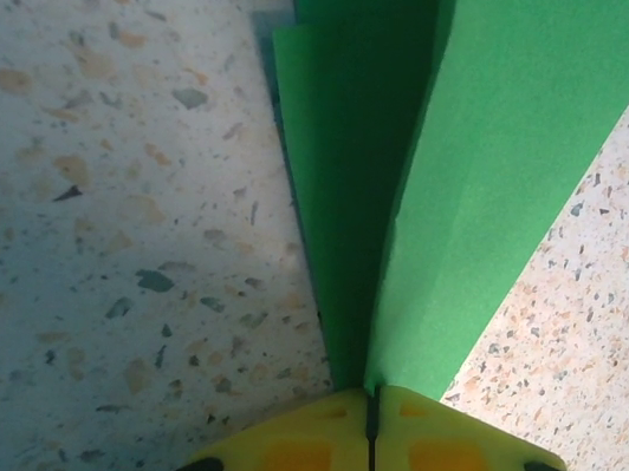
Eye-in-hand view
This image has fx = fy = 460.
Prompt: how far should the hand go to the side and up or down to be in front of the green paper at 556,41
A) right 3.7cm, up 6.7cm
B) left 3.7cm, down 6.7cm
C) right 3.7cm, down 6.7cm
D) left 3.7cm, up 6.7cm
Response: A) right 3.7cm, up 6.7cm

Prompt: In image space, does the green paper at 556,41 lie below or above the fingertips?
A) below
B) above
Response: B) above

